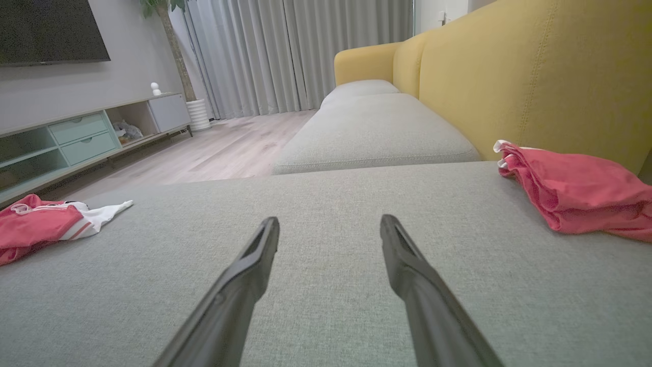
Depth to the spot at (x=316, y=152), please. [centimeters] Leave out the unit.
68.3
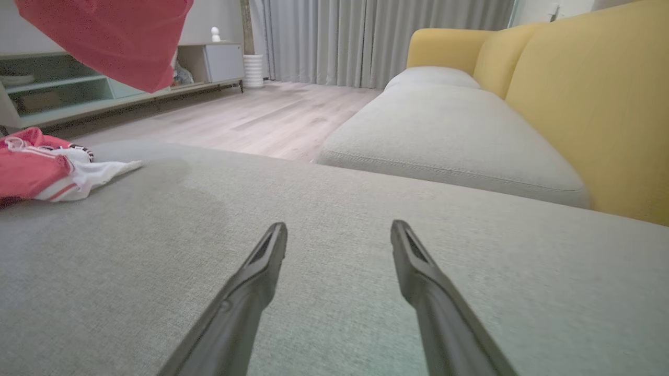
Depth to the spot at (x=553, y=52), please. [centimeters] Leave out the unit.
82.4
